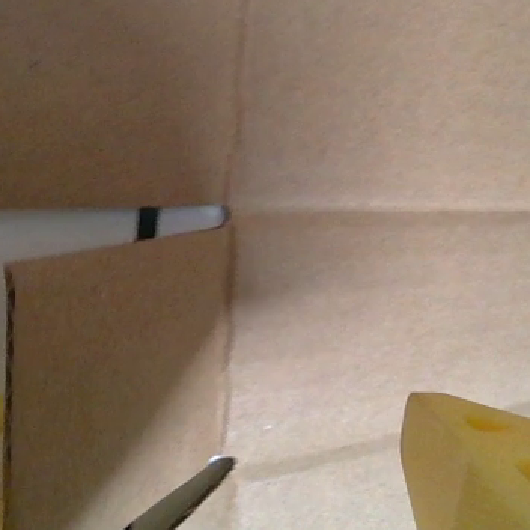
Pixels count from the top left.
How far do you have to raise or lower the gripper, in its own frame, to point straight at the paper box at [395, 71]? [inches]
1.7 up
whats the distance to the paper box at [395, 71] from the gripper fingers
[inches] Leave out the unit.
3.0
